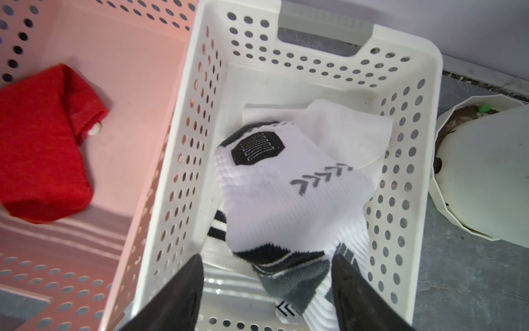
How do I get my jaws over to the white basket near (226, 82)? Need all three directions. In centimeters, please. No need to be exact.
Left 5 centimetres, then up 7 centimetres, then forward 18 centimetres.
